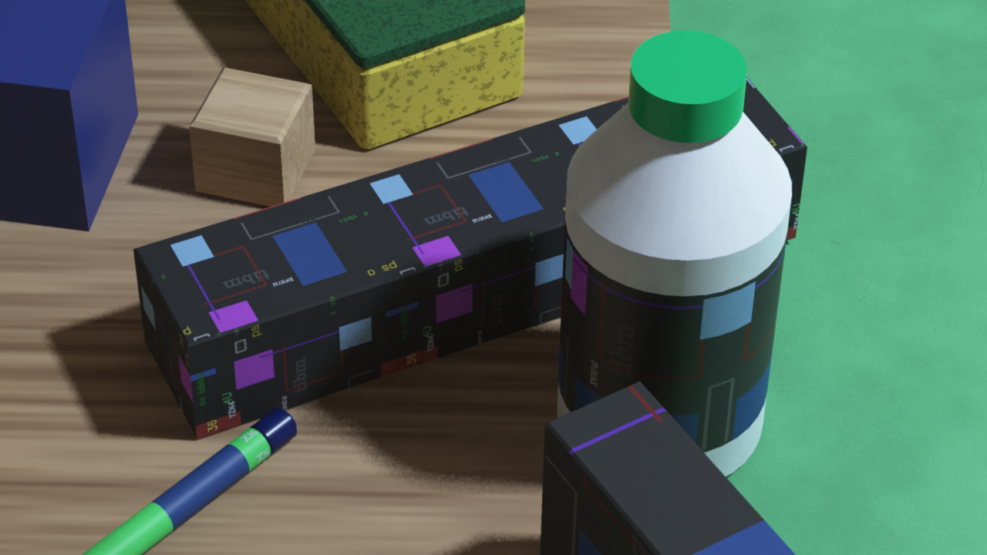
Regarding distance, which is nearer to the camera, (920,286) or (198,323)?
(198,323)

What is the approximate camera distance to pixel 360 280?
0.720m

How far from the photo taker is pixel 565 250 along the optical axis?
0.685 m

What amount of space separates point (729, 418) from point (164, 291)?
164 mm

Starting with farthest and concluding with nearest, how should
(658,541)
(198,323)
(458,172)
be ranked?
(458,172)
(198,323)
(658,541)

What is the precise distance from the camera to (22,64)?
75.9cm

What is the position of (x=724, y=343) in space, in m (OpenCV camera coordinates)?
(0.062, 0.018, 0.678)

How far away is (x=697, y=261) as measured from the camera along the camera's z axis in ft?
2.142

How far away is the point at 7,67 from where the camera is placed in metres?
0.758

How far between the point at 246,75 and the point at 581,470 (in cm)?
22.3

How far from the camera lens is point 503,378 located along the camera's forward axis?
747 millimetres

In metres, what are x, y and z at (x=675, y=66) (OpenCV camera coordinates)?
(0.047, -0.054, 0.646)

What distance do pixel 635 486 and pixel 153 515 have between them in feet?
0.476

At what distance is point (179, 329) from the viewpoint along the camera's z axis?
0.705 m

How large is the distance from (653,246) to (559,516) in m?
0.076

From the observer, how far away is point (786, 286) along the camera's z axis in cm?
78.0

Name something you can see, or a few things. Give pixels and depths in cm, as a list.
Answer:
- bottle (677, 248): 65.2 cm
- block (252, 137): 78.0 cm

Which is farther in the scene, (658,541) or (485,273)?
(485,273)
